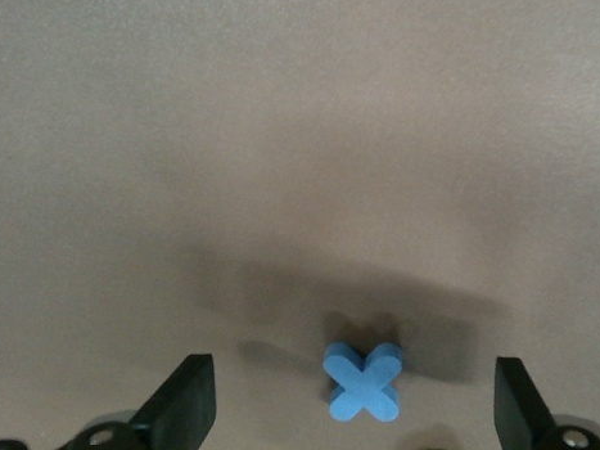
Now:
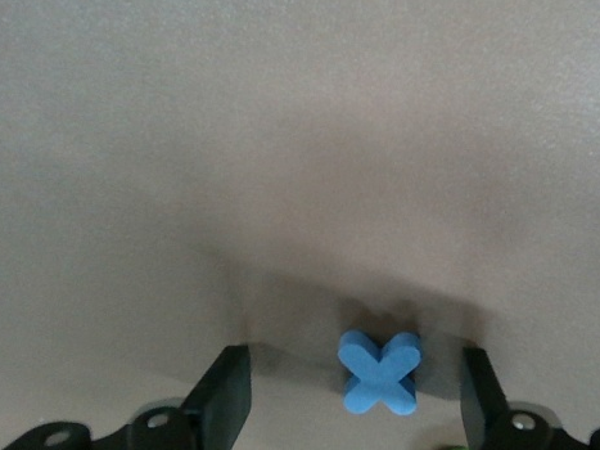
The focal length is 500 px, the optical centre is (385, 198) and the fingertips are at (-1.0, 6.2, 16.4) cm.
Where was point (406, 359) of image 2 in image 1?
[388, 368]
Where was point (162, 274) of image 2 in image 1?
[153, 275]
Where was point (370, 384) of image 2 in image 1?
[354, 393]
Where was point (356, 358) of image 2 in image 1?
[340, 368]
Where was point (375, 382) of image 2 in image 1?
[359, 390]
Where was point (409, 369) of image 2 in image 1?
[390, 378]
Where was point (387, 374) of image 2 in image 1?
[370, 383]
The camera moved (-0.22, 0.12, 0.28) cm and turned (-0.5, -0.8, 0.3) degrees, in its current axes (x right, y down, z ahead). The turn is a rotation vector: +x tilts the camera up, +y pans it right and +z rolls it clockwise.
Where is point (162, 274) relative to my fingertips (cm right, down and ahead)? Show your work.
Match in image 1: (153, 275)
Lens distortion: small
Without the rotation = (153, 275) rotated by (0.5, 0.8, -0.3) degrees = (162, 271)
Shift in y = 271 − 274 = -3 px, too small to triangulate
Depth ≈ 14.9 cm
Right of the camera = (x − centre x) × depth / focal length = (162 − 385) × 14.9 / 500 = -6.6 cm
Down from the camera = (y − centre y) × depth / focal length = (274 − 198) × 14.9 / 500 = 2.3 cm
From the fingertips = (right, down, depth) − fingertips = (-6.6, 2.3, 14.9) − (-1.0, 6.2, 16.4) = (-5.6, -3.9, -1.5) cm
Would closing now pinch that exact spot? no
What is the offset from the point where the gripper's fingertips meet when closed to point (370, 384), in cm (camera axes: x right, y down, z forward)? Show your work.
Match in image 1: (354, 393)
Lens distortion: small
Without the rotation = (354, 393) rotated by (0.5, 0.8, -0.3) degrees = (362, 388)
Shift in x = 362 − 370 = -8 px, too small to triangulate
Depth ≈ 14.7 cm
Right of the camera = (x − centre x) × depth / focal length = (370 − 385) × 14.7 / 500 = -0.4 cm
Down from the camera = (y − centre y) × depth / focal length = (384 − 198) × 14.7 / 500 = 5.5 cm
From the fingertips = (right, down, depth) − fingertips = (-0.4, 5.5, 14.7) − (-1.0, 6.2, 16.4) = (0.6, -0.7, -1.7) cm
Would closing now pinch that exact spot? yes
